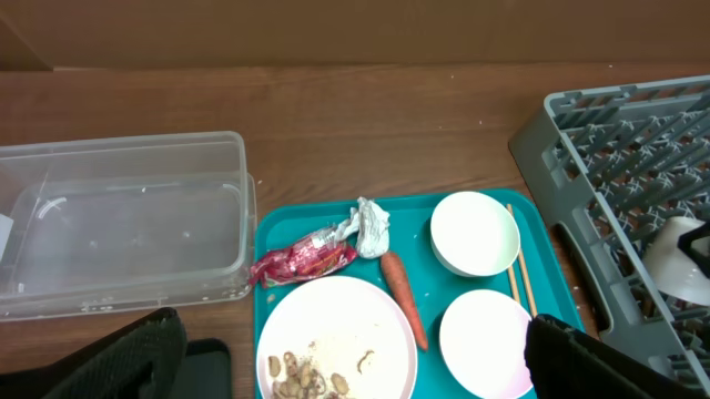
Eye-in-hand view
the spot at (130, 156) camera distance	0.461 m
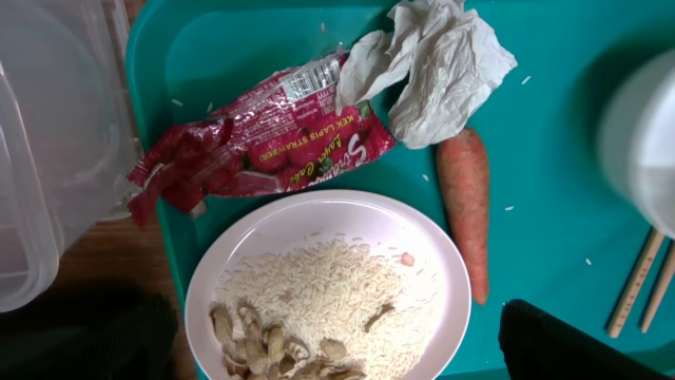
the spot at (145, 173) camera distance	0.169 m
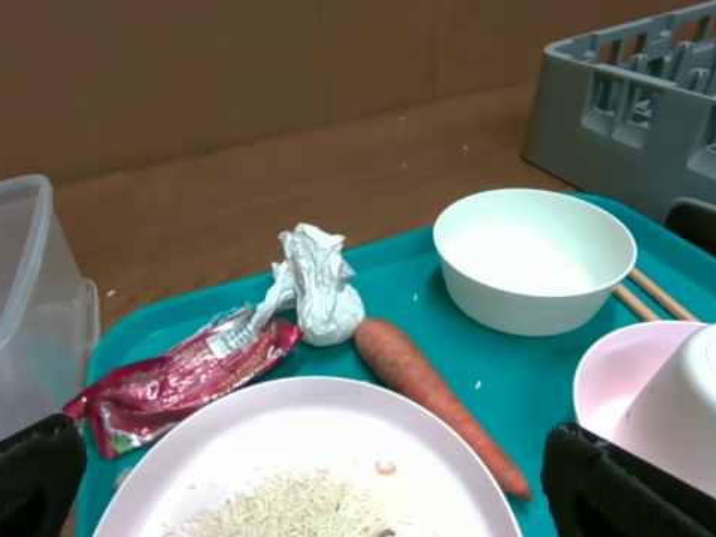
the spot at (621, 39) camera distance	0.489 m
